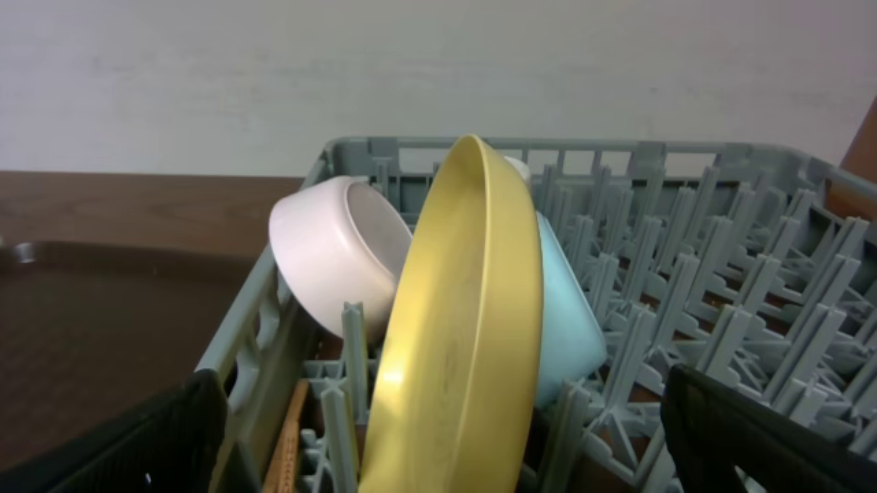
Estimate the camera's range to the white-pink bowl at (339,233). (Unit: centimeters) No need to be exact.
27 cm.
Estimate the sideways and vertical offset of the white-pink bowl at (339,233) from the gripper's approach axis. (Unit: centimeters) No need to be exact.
Left 6 cm; down 3 cm.
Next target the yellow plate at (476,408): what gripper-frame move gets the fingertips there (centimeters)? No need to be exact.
Right 1 cm; down 0 cm; forward 0 cm.
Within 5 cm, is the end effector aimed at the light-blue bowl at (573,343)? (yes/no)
No.
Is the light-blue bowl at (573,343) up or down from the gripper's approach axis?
Down.
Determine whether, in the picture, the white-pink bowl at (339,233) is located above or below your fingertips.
Above.
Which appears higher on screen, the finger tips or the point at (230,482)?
The finger tips.
